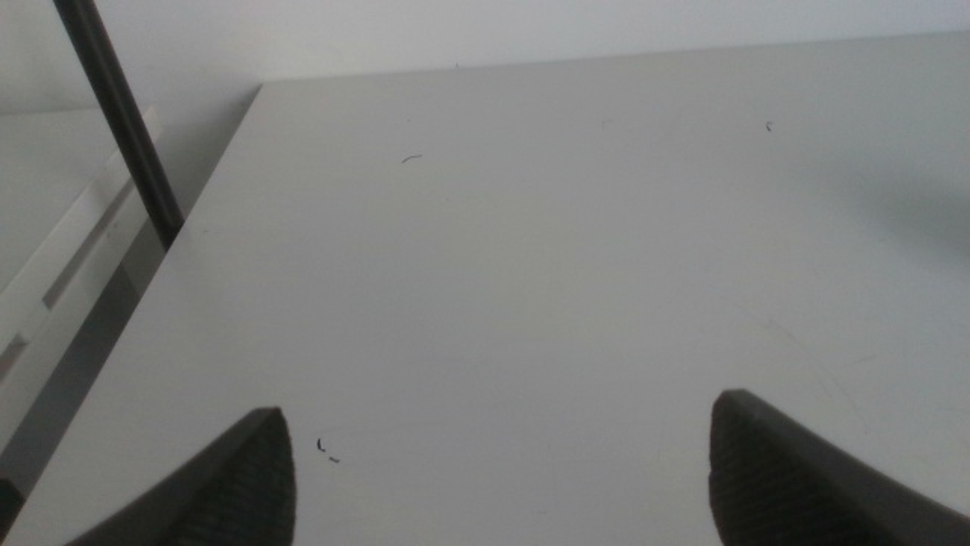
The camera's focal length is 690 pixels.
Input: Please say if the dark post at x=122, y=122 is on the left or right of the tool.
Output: left
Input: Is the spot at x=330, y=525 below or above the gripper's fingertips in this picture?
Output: below
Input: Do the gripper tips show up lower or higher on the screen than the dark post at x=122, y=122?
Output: lower
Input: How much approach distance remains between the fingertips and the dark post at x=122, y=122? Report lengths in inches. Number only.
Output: 12.6
